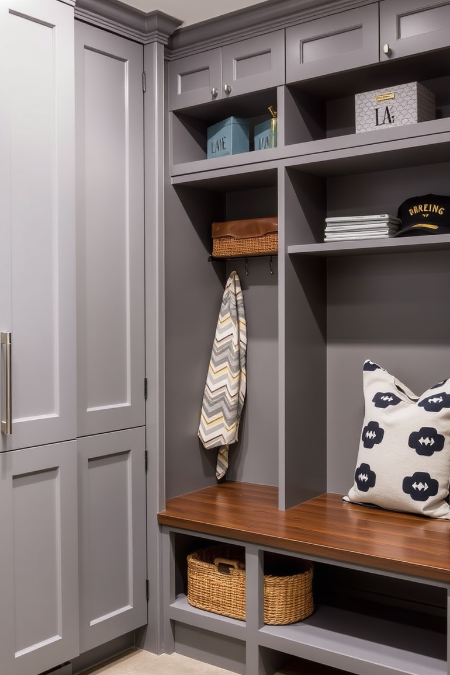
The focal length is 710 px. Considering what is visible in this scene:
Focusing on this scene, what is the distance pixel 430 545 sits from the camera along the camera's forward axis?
2335 mm

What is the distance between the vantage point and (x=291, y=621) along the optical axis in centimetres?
264

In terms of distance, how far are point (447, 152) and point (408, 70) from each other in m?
0.37

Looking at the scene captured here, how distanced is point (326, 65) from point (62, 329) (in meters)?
1.36

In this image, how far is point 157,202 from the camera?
2.93 m

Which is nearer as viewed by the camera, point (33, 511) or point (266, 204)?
point (33, 511)

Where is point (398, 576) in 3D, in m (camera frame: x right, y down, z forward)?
(0.55, 0.76, 2.25)

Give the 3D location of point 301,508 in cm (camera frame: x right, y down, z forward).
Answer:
(30, 68, 281)

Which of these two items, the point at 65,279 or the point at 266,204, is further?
the point at 266,204

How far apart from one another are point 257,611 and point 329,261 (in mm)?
1434

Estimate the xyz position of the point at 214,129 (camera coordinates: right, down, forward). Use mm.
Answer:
(-47, -899, 3110)

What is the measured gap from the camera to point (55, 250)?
2.54 metres

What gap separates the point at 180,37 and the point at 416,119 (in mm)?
1101

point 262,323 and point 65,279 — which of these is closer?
point 65,279

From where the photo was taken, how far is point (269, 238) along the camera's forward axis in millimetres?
3000

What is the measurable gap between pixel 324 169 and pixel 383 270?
47 centimetres

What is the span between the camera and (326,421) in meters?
3.04

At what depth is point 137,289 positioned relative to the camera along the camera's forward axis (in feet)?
9.51

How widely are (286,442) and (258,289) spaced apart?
2.58 feet

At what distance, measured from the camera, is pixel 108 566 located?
2791 millimetres

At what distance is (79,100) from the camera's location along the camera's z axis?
8.72 ft
